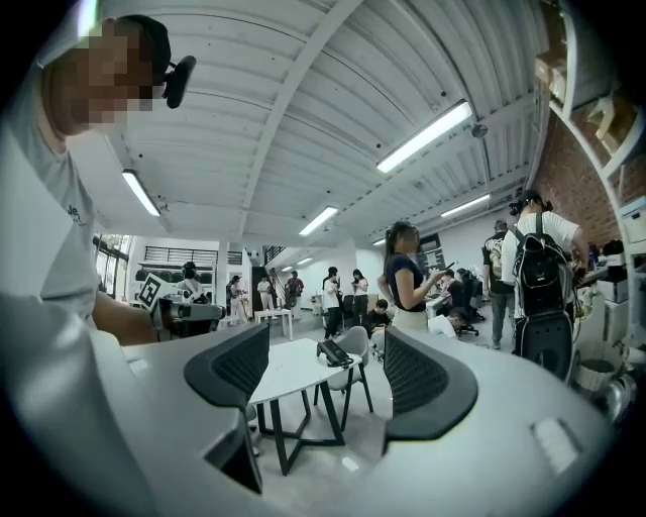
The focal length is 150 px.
What's the distance to the telephone at <332, 351> from the camera position, in centimetres? 83
So how much further back is the surface at <346, 203> than the surface at <383, 308>, then, in centimetres? 80
I want the one farther from the camera, the surface at <323, 226> or the surface at <223, 173>. surface at <323, 226>
Compared with the surface at <220, 243>, is the surface at <193, 192> farther from the camera? (Y/N) N.
The surface at <446, 236> is how far from the camera, in centimetres? 421
